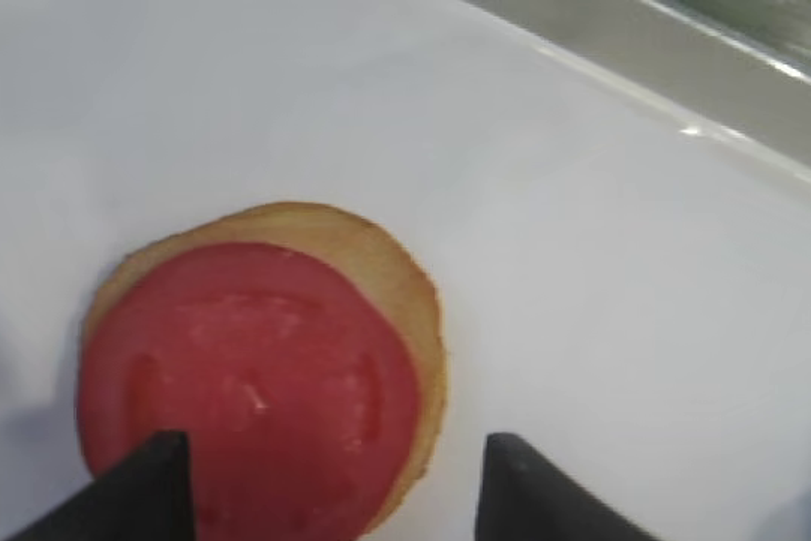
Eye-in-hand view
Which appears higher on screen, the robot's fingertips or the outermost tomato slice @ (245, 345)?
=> The outermost tomato slice @ (245, 345)
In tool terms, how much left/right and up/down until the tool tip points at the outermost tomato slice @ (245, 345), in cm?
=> Left: 2.2 cm, up: 0.3 cm
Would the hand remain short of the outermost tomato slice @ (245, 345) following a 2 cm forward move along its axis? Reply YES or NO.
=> YES
